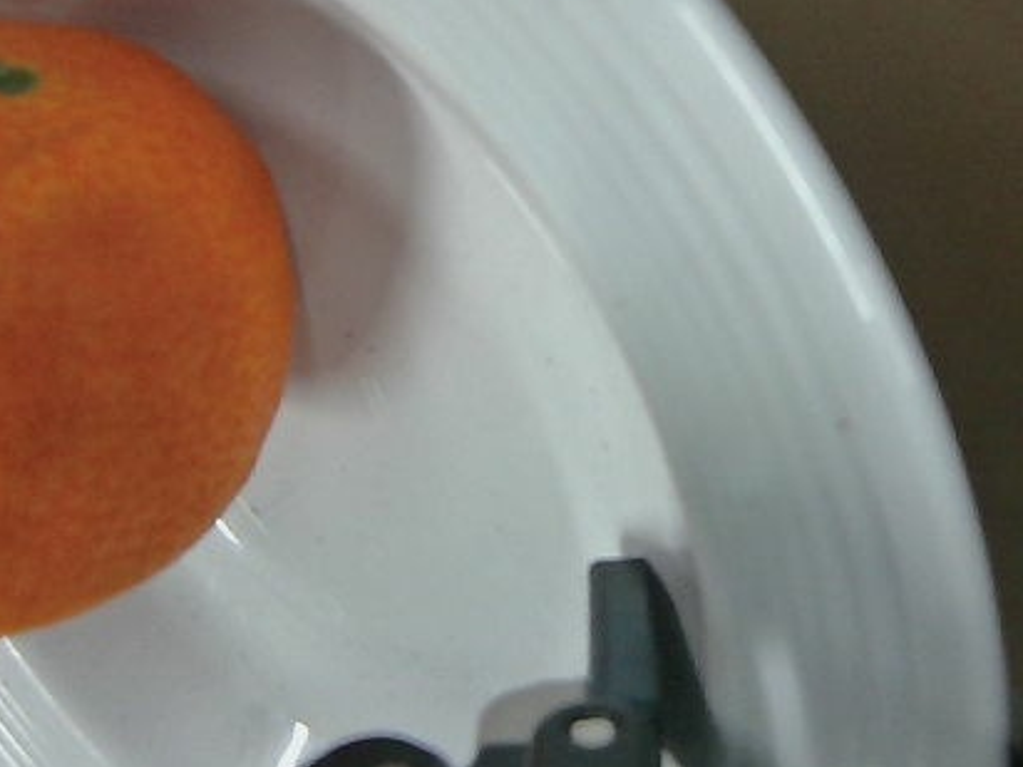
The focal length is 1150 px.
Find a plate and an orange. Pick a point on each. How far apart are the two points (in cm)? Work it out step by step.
Plate: pixel (629, 299), depth ≈ 11.8 cm
Orange: pixel (45, 281), depth ≈ 12.4 cm
Difference in the image plane ≈ 6.3 cm
Depth difference = 12.4 − 11.8 = 0.6 cm
Total distance = √(difference in the image plane² + depth difference²) = √(6.3² + 0.6²) = 6.3 cm
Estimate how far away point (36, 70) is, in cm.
13.5
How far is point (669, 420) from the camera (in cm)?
12.0
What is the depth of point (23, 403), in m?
0.123
